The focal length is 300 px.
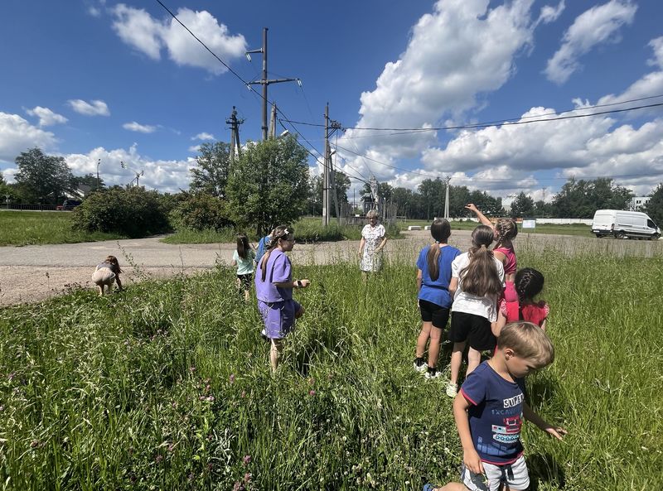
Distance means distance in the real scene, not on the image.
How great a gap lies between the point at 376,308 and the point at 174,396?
2.70 metres

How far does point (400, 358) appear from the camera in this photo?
2.85 meters

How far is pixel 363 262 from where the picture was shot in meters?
5.51

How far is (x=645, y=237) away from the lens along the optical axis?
27.8 metres

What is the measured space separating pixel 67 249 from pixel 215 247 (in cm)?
574

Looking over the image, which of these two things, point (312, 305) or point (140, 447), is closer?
point (140, 447)

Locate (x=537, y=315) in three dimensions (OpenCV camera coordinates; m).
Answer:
(1.71, 0.58, 2.46)

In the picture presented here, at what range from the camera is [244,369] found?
251cm

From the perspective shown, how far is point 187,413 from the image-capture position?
1775 mm

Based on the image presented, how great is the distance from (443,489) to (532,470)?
79cm

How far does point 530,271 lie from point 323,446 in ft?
6.95

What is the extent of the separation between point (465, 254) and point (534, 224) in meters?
11.8

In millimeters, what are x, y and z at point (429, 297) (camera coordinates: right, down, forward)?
(1052, 559, 3182)

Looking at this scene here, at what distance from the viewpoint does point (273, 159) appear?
14547mm

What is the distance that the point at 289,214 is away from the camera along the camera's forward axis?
14688 millimetres

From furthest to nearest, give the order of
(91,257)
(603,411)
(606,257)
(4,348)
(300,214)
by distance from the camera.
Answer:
(300,214), (91,257), (606,257), (4,348), (603,411)

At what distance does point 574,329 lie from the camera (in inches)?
144

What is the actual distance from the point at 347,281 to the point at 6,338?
426 centimetres

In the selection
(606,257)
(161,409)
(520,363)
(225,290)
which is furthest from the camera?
(606,257)

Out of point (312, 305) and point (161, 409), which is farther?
point (312, 305)

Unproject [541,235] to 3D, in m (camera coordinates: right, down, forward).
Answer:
(18.88, -0.89, 26.69)

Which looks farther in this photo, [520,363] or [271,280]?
[271,280]

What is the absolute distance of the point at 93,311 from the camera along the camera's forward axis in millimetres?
3711
